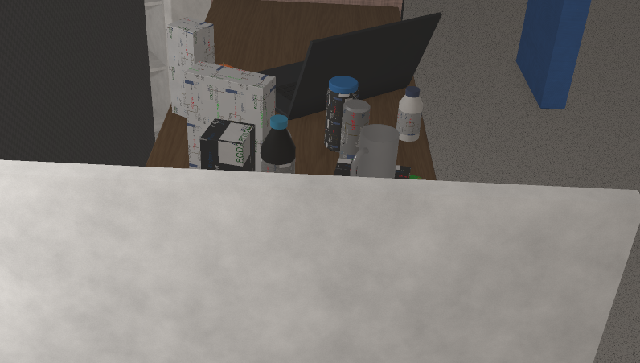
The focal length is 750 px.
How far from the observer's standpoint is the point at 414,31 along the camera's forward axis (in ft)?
5.529

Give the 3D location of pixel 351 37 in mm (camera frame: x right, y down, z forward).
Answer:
(66, -300, 1570)

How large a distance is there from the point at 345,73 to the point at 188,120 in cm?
41.9

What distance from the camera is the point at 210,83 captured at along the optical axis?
1337 millimetres

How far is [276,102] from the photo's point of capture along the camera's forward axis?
5.663 ft

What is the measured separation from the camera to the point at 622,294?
7.320 feet

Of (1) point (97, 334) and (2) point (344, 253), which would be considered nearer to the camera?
(2) point (344, 253)

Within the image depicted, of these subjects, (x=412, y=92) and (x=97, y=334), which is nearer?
(x=97, y=334)

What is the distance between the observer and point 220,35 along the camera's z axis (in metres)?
2.093

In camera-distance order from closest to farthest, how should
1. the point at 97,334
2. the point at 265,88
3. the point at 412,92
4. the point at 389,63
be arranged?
the point at 97,334 < the point at 265,88 < the point at 412,92 < the point at 389,63

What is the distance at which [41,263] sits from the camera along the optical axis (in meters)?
0.627

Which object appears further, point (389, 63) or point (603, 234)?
point (389, 63)

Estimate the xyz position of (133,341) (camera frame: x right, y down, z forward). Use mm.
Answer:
(-168, 143, 673)

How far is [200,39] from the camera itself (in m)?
1.572

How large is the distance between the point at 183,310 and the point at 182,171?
133 mm

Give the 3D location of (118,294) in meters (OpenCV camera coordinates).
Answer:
(-0.173, 0.097, 0.643)

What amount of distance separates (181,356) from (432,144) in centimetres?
236.0

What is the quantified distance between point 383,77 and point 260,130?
1.671 ft

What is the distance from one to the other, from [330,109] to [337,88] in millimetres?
50

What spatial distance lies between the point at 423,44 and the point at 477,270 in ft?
3.921

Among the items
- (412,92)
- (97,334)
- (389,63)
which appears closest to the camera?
(97,334)

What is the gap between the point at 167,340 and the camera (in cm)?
67.1

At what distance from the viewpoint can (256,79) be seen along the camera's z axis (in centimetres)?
133.2
